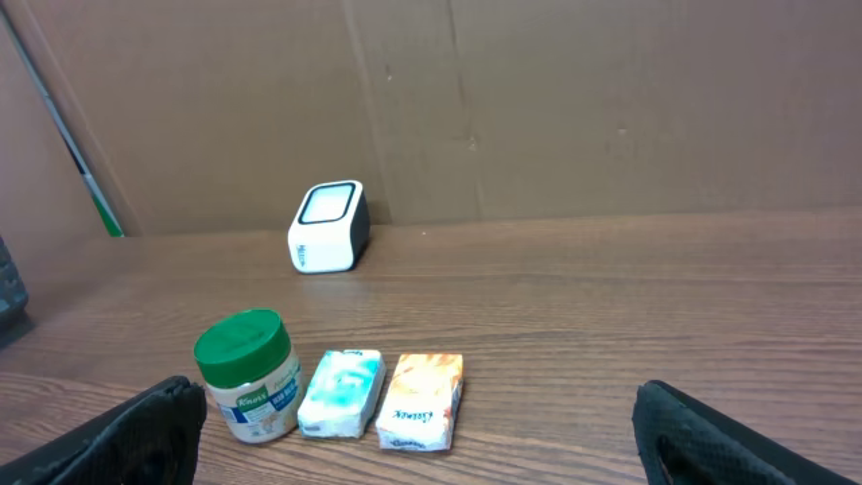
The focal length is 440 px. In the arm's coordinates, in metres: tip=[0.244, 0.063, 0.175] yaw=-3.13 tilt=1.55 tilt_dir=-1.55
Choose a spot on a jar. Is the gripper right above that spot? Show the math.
Jar: pixel (247, 359)
Spot straight below the gripper: below the image
Error right in the image ≈ -0.150 m
Error up in the image ≈ 0.168 m
Image right, in the arm's axes = (cos(yaw), sin(yaw)) = (cos(-3.13), sin(-3.13)) = (-1.000, -0.012)
Image up, in the arm's axes = (-sin(yaw), cos(yaw)) = (0.012, -1.000)
Move = error right × image right + error up × image up = -0.150 × (-1.000, -0.012) + 0.168 × (0.012, -1.000) = (0.152, -0.166) m
Goal = tip + move = (0.244, 0.063) + (0.152, -0.166) = (0.396, -0.103) m
Distance to move = √(0.152² + (-0.166)²) = 0.225 m
Lined up (within 0.02 m)? 0.225 ≥ 0.02, so no
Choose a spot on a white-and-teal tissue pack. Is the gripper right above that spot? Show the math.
White-and-teal tissue pack: pixel (337, 410)
Spot straight below the gripper: below the image
Error right in the image ≈ -0.099 m
Error up in the image ≈ 0.165 m
Image right, in the arm's axes = (cos(yaw), sin(yaw)) = (cos(-3.13), sin(-3.13)) = (-1.000, -0.012)
Image up, in the arm's axes = (-sin(yaw), cos(yaw)) = (0.012, -1.000)
Move = error right × image right + error up × image up = -0.099 × (-1.000, -0.012) + 0.165 × (0.012, -1.000) = (0.101, -0.164) m
Goal = tip + move = (0.244, 0.063) + (0.101, -0.164) = (0.345, -0.101) m
Distance to move = √(0.101² + (-0.164)²) = 0.193 m
Lined up (within 0.02 m)? 0.193 ≥ 0.02, so no
